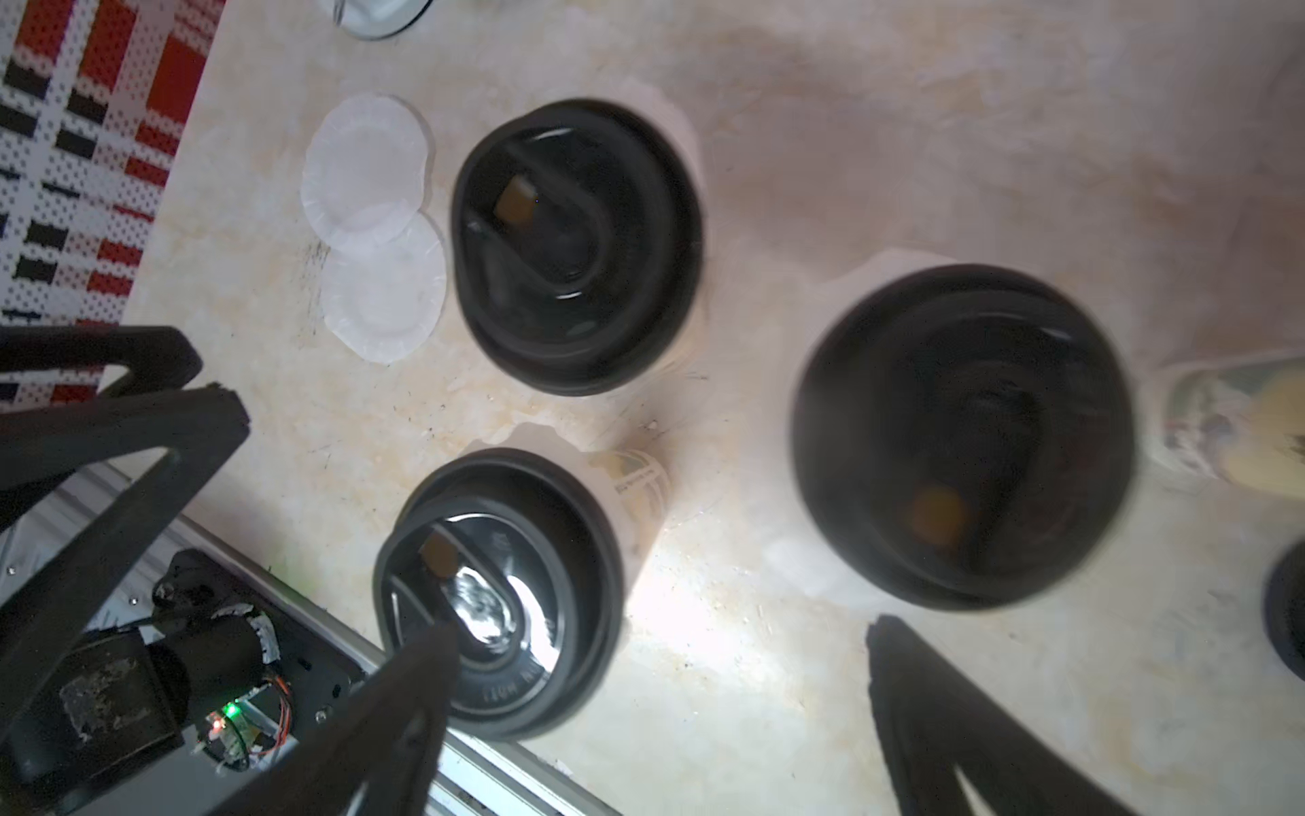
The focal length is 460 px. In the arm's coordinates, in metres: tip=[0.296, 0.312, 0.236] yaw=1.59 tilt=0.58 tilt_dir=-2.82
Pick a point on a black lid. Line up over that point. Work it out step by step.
Black lid: at (578, 219)
Spot straight below the gripper: (722, 509)
Offset right in the picture ≈ -0.032 m
Offset up in the picture ≈ 0.106 m
Picture right, in the arm's axes = (cos(yaw), sin(yaw)) = (cos(1.59), sin(1.59)) = (-0.019, 1.000)
Picture up, in the arm's axes = (-sin(yaw), cos(yaw)) = (-1.000, -0.019)
Move = offset right × picture right + offset up × picture up = -0.032 × (-0.019, 1.000) + 0.106 × (-1.000, -0.019) = (-0.105, -0.034) m
Target = tip + move = (0.296, 0.312) + (-0.105, -0.034) = (0.191, 0.278) m
Length of the move = √((-0.105)² + (-0.034)²) = 0.110 m
Lined up before the move (within 0.02 m)? 0.110 ≥ 0.02, so no
